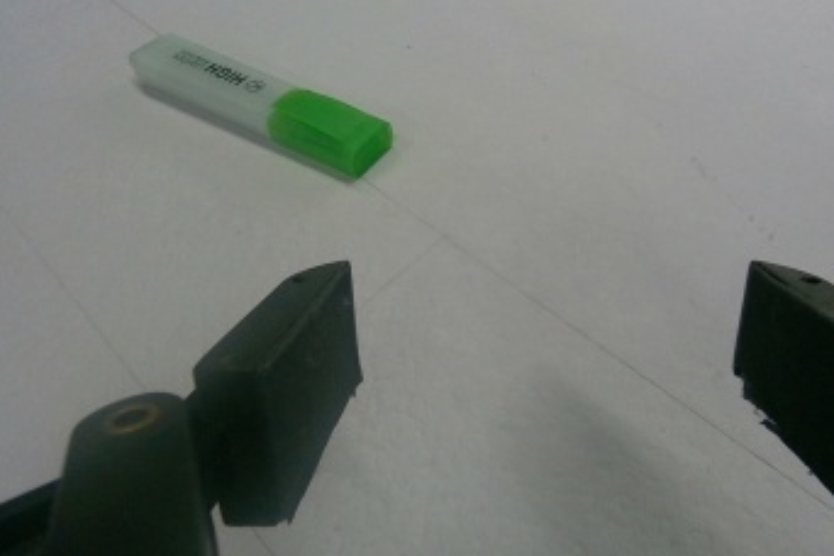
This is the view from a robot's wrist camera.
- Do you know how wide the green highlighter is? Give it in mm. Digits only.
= 22
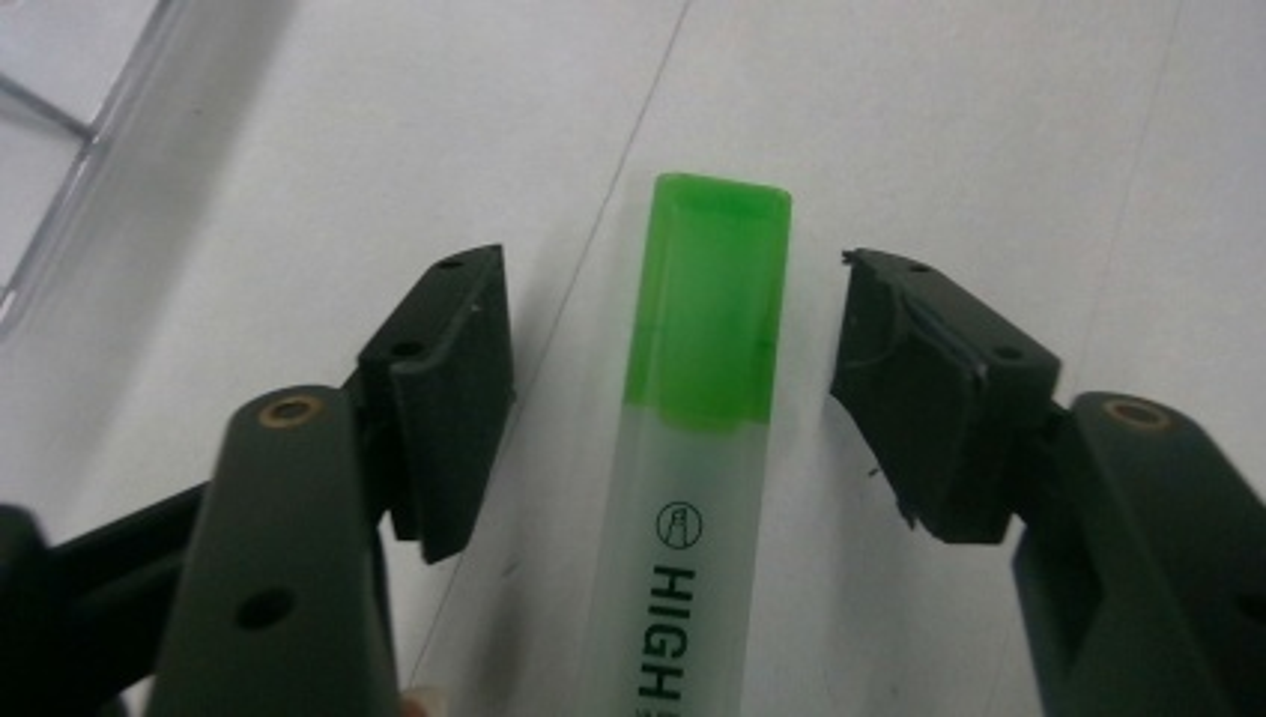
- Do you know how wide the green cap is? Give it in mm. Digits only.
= 22
